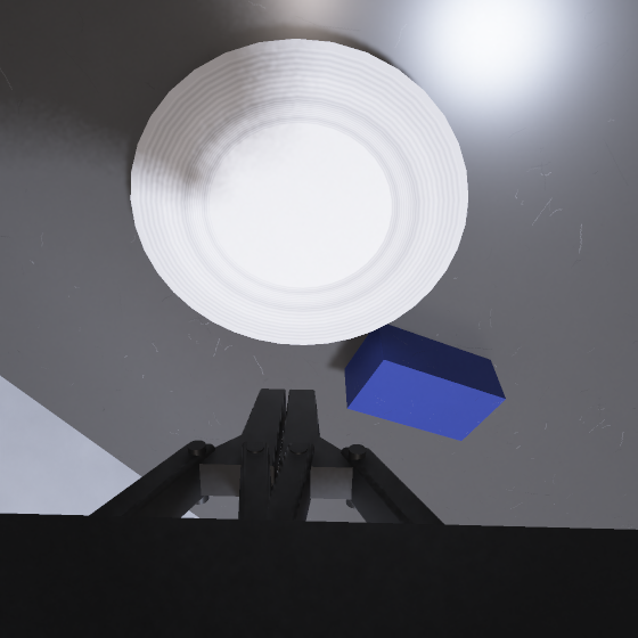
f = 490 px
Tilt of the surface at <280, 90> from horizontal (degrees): 13
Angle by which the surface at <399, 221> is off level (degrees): 25
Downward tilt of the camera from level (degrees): 50
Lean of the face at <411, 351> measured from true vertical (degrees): 0
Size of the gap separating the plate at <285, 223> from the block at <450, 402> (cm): 0.6
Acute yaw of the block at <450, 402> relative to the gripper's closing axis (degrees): 23
